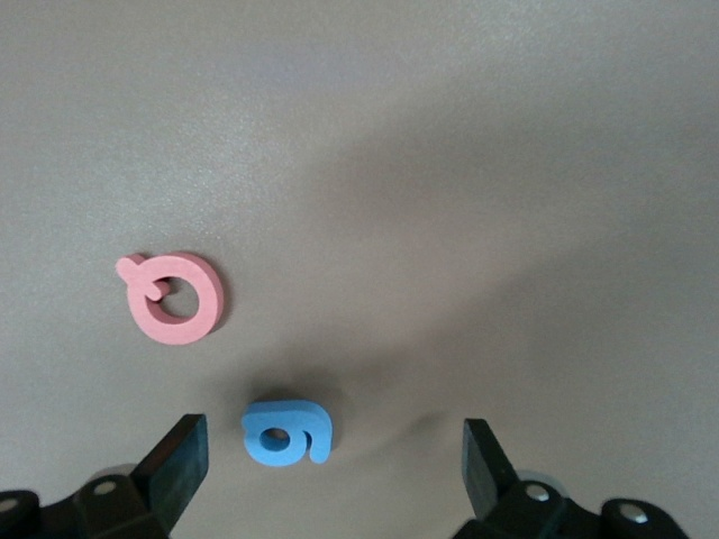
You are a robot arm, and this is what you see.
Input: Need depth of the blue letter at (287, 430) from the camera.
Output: 6 inches.
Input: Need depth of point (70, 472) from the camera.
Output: 7 inches.
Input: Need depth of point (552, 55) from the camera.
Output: 5 inches.
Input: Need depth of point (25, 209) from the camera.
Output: 6 inches.
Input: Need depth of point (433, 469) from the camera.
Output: 7 inches.
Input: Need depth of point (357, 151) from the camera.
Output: 6 inches.
